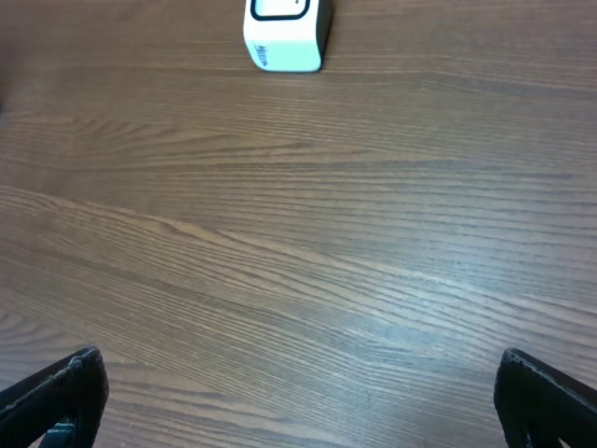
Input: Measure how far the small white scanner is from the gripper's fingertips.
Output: Estimated at 17.0 inches.
